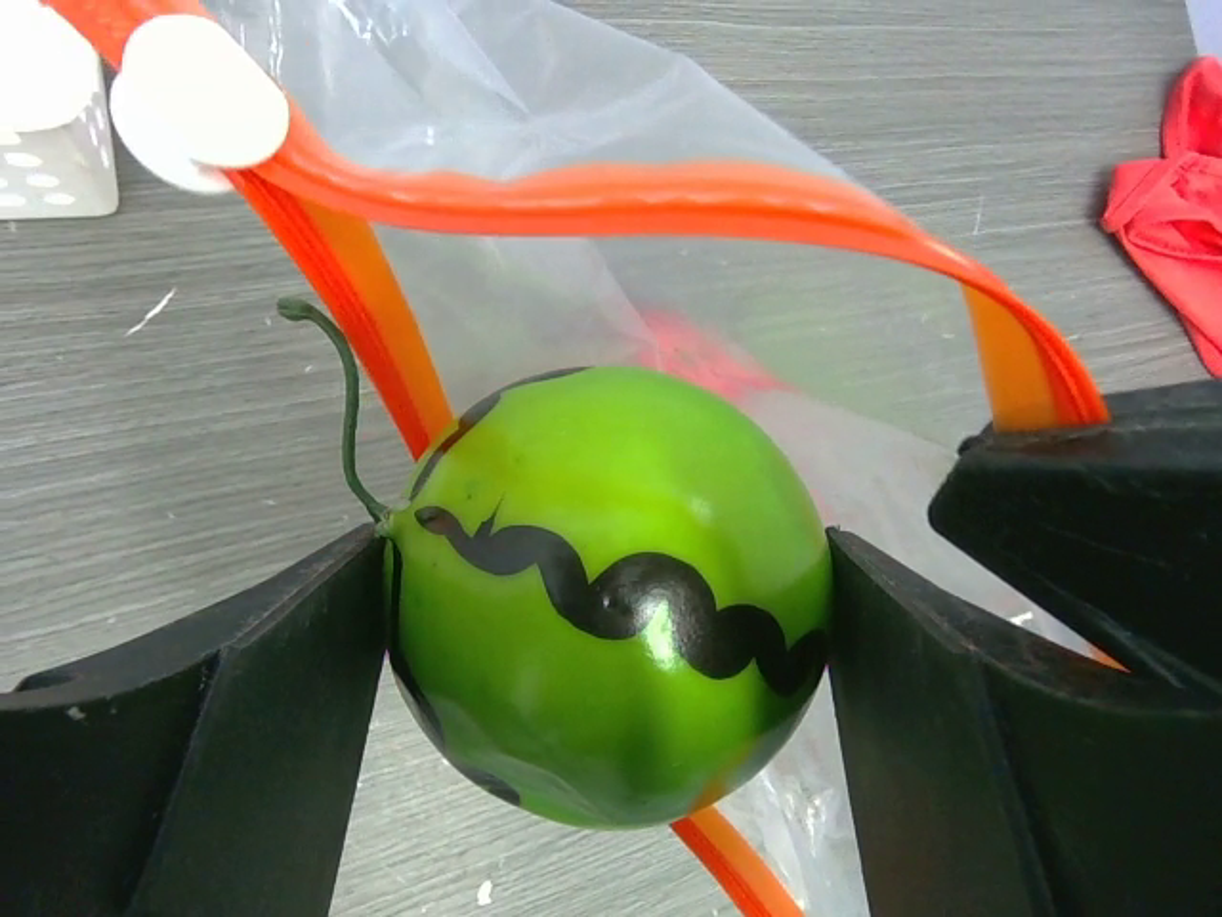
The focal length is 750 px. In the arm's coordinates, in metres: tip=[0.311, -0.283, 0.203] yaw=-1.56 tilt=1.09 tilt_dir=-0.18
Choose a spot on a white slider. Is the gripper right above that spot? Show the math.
White slider: at (197, 109)
Going straight down, the gripper lands at: (600, 546)
Offset right in the picture ≈ -0.067 m
Offset up in the picture ≈ 0.041 m
Picture right, in the arm's axes = (cos(yaw), sin(yaw)) = (cos(-1.56), sin(-1.56)) = (0.011, -1.000)
Picture up, in the arm's axes = (-sin(yaw), cos(yaw)) = (1.000, 0.011)
Move = offset right × picture right + offset up × picture up = -0.067 × (0.011, -1.000) + 0.041 × (1.000, 0.011) = (0.040, 0.067) m
New position = tip + move = (0.311, -0.283) + (0.040, 0.067) = (0.351, -0.216) m
Distance to move = √(0.040² + 0.067²) = 0.078 m
Lined up (within 0.02 m)? 0.078 ≥ 0.02, so no
